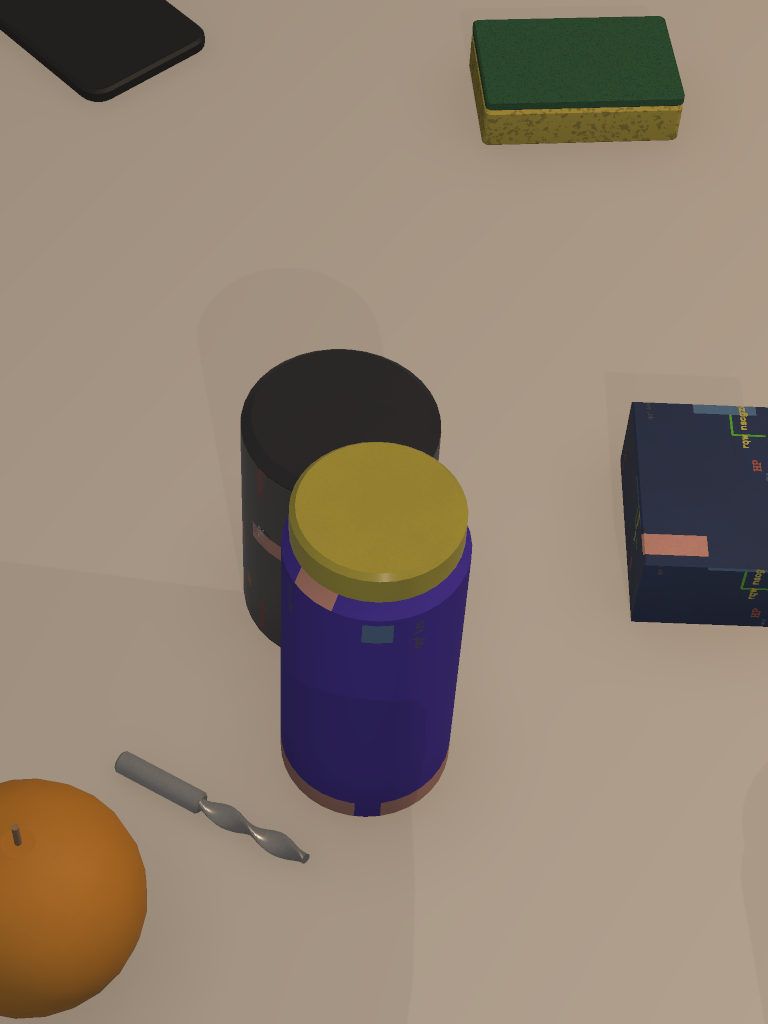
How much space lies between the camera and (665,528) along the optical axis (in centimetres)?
83.2

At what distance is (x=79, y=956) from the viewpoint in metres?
0.691

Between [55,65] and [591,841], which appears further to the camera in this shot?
[55,65]

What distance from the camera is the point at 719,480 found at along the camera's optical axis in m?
0.849

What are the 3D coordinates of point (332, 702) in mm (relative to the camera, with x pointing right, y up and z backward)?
(-18, -66, -728)

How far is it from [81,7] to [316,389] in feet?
1.262

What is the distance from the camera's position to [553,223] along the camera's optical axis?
3.268ft

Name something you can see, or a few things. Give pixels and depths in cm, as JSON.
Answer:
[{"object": "sponge", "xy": [575, 80], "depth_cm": 101.7}]

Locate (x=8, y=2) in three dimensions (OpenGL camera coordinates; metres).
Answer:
(-0.192, 0.260, -1.070)

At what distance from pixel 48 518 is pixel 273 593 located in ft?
0.396

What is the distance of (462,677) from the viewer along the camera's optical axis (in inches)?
32.73

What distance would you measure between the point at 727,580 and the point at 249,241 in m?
0.294

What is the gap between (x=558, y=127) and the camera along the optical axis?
1.021 metres

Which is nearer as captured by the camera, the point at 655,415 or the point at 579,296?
the point at 655,415

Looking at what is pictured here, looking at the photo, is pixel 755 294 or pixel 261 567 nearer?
pixel 261 567

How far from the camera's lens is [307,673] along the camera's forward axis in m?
0.725

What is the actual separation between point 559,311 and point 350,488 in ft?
0.962

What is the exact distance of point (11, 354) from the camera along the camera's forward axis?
0.930 metres
